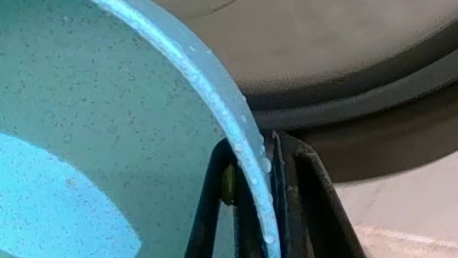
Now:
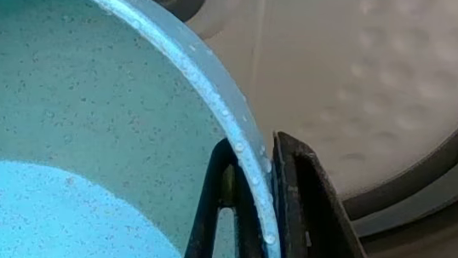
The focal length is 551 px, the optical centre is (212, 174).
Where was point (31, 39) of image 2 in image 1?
moved
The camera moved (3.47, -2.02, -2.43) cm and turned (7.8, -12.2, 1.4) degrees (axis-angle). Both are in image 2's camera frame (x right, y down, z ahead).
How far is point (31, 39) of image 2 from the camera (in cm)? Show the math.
Same point in image 1: it moved, so can't triangulate
Estimated depth ≈ 14.2 cm
